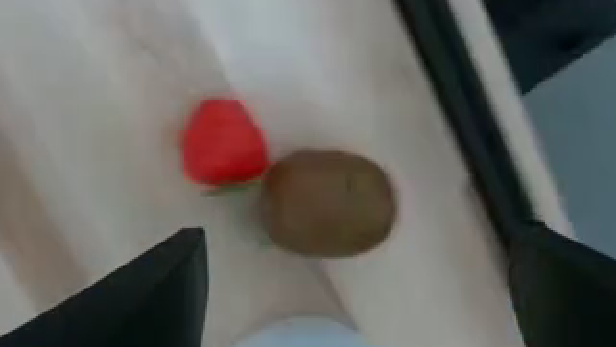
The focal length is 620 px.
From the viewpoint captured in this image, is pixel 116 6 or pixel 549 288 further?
pixel 116 6

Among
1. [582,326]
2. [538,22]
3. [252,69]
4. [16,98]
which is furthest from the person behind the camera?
[538,22]

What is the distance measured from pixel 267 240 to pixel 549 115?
3.588ft

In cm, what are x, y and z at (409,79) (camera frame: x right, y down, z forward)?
(5.3, -5.0, 32.7)

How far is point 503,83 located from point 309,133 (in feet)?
0.36

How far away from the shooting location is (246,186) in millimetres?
312

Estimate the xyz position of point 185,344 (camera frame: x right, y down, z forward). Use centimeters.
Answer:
(-1.8, 2.5, 9.2)

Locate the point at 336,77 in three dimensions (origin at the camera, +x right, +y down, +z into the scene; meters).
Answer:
(0.014, -0.049, 0.316)

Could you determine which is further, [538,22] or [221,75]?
[538,22]

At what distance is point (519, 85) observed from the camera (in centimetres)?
65.4

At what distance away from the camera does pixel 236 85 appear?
302 millimetres

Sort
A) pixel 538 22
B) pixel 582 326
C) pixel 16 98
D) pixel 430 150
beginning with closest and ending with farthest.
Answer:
pixel 582 326, pixel 16 98, pixel 430 150, pixel 538 22

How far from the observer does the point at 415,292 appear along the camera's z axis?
1.152 feet

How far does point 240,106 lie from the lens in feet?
0.96

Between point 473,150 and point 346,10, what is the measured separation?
10.0 cm

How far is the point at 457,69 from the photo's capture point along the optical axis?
31.5 cm

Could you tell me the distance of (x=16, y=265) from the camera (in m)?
0.29

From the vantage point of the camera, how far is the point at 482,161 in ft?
1.09

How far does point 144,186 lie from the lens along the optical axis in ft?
0.98

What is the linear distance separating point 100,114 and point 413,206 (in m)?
0.17

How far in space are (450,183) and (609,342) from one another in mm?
270

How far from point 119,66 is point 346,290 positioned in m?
0.17

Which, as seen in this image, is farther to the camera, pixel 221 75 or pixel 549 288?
pixel 221 75
